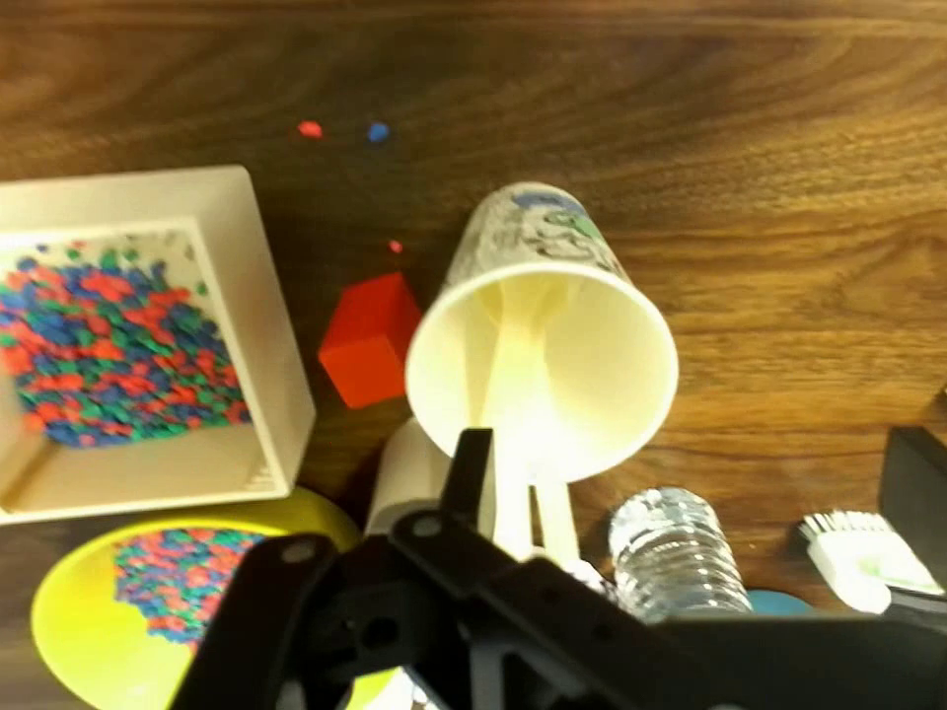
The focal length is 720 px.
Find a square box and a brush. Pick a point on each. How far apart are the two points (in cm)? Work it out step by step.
Square box: at (276, 394), depth ≈ 30.8 cm
Brush: at (873, 561), depth ≈ 41.4 cm
Difference across the image ≈ 31.7 cm
Depth difference = 41.4 − 30.8 = 10.6 cm
Total distance = √(difference across the image² + depth difference²) = √(31.7² + 10.6²) = 33.4 cm
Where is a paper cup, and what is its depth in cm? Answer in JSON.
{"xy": [543, 366], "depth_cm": 27.5}
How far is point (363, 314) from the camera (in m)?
0.300
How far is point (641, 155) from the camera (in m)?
0.318
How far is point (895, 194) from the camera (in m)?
0.335
